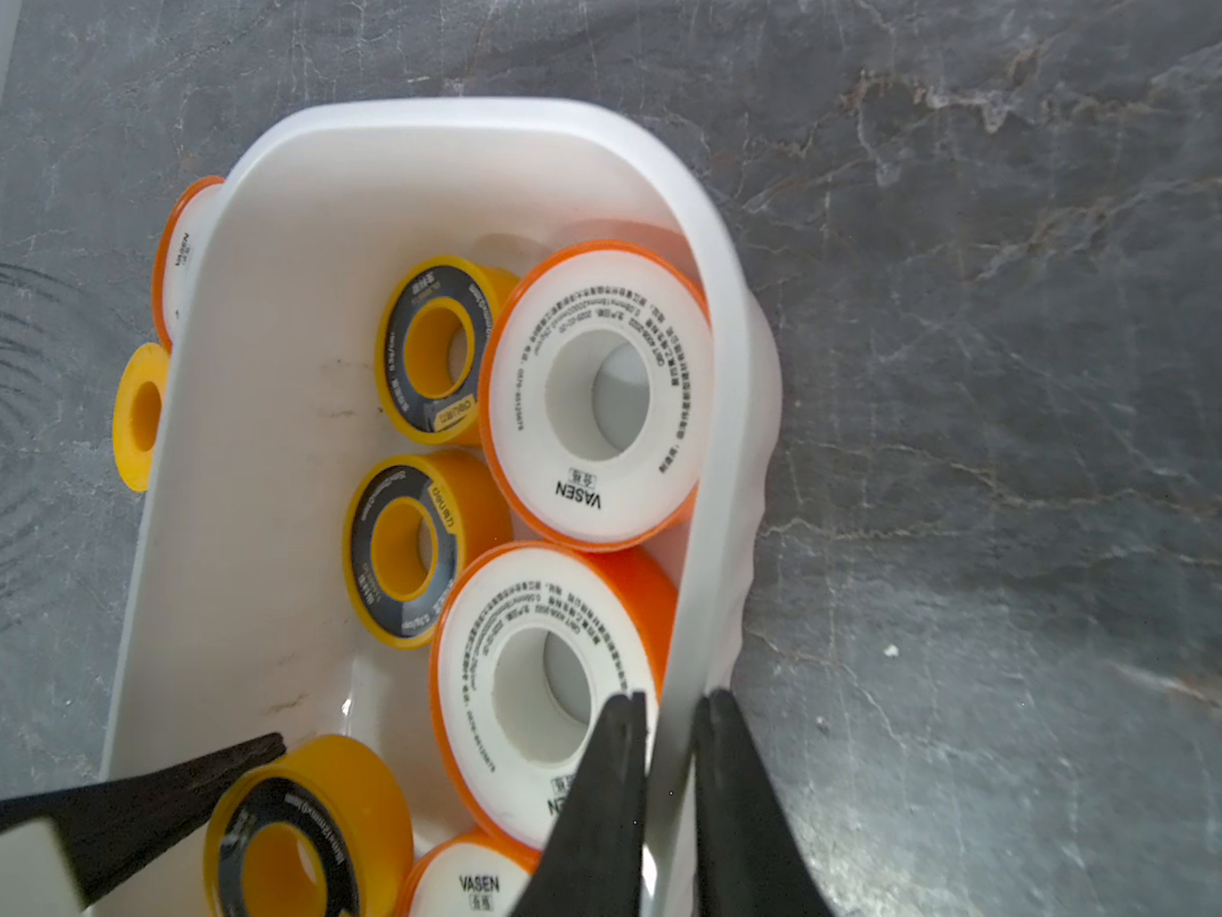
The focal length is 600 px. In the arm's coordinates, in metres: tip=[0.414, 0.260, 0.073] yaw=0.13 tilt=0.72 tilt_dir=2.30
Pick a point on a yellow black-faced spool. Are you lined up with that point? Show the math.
Yellow black-faced spool: pixel (446, 302)
Spot straight below the gripper: (672, 721)
Error right in the picture ≈ -0.095 m
Error up in the picture ≈ 0.081 m
Picture right, in the arm's axes = (cos(yaw), sin(yaw)) = (cos(0.13), sin(0.13)) = (0.992, 0.130)
Picture up, in the arm's axes = (-sin(yaw), cos(yaw)) = (-0.130, 0.992)
Move = error right × picture right + error up × picture up = -0.095 × (0.992, 0.130) + 0.081 × (-0.130, 0.992) = (-0.105, 0.068) m
Target = tip + move = (0.414, 0.260) + (-0.105, 0.068) = (0.309, 0.328) m
Length of the move = √((-0.105)² + 0.068²) = 0.125 m
Lined up (within 0.02 m)? 0.125 ≥ 0.02, so no
